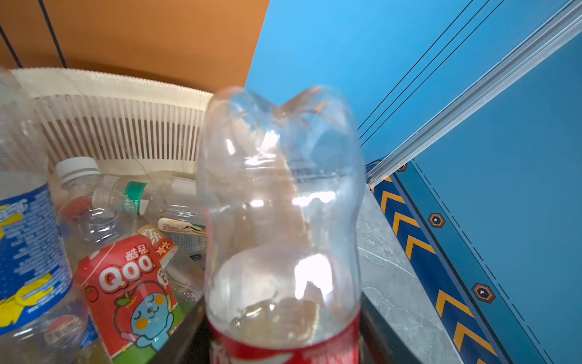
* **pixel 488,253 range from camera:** 56.9 centimetres
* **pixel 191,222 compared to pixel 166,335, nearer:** pixel 166,335
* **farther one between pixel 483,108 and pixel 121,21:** pixel 483,108
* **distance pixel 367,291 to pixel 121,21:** 65.1 centimetres
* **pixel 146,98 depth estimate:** 20.7 centimetres
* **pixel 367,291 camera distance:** 54.8 centimetres
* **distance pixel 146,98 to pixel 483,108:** 74.2 centimetres
